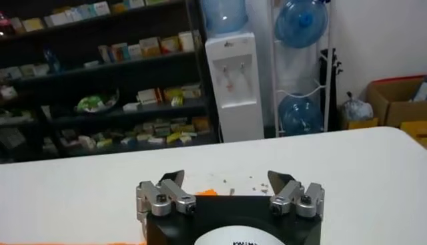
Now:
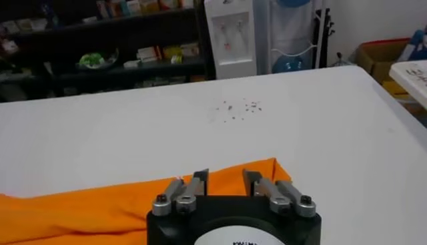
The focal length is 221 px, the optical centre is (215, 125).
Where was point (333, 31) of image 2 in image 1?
[340, 70]
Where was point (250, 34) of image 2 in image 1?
[254, 76]
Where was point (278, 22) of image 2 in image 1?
[282, 63]
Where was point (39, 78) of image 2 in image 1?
[35, 123]
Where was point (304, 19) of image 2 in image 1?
[309, 58]
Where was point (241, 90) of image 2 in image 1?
[247, 164]
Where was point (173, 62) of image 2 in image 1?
[173, 105]
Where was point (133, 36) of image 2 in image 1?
[133, 79]
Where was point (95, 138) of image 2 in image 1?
[46, 238]
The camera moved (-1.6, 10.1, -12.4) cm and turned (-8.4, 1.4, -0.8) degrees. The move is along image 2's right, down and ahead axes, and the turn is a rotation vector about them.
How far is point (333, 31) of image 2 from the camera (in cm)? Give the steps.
In image 1: (340, 70)
Lens distortion: small
Without the rotation = (340, 70) rotated by (8.4, -1.4, 0.8) degrees = (340, 37)
Parallax in x = 340 - 333 = 7 px, too small to triangulate
Depth ≈ 164.0 cm
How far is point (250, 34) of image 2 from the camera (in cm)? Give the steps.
In image 1: (254, 76)
Lens distortion: small
Without the rotation = (254, 76) rotated by (8.4, -1.4, 0.8) degrees = (251, 41)
Parallax in y = 41 - 34 = 7 px, too small to triangulate
Depth ≈ 146.0 cm
